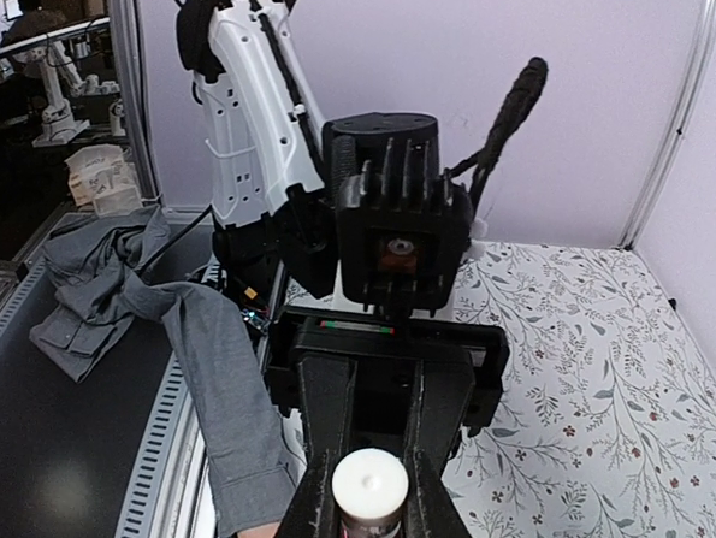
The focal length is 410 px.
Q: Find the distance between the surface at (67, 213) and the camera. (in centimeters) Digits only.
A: 74.3
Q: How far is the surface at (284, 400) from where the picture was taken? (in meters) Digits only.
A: 0.181
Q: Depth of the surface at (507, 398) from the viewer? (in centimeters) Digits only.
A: 48.5
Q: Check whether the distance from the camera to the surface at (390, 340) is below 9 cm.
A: Nope.
